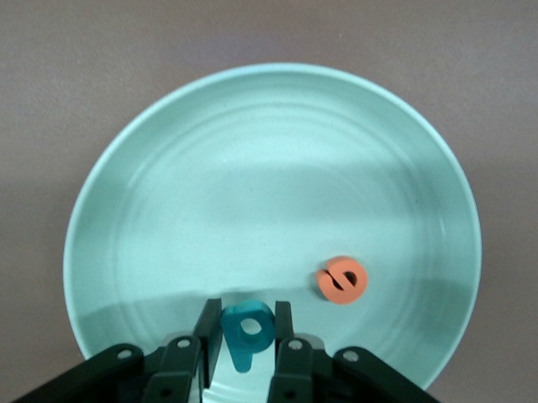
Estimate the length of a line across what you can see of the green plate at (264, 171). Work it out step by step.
Real size: about 18.7 cm
Edges: (77, 200), (479, 236)
Size in the image = sqrt((479 - 77)^2 + (236 - 200)^2) = 404 px
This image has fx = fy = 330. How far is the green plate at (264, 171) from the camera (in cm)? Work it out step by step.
Distance from the camera = focal length * real size / size in the image = 330 * 18.7 / 404 = 15.3 cm
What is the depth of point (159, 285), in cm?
16.8
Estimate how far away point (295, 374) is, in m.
0.097
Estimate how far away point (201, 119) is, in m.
0.149
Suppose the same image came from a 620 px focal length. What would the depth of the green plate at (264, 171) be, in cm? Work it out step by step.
Distance from the camera = focal length * real size / size in the image = 620 * 18.7 / 404 = 28.7 cm
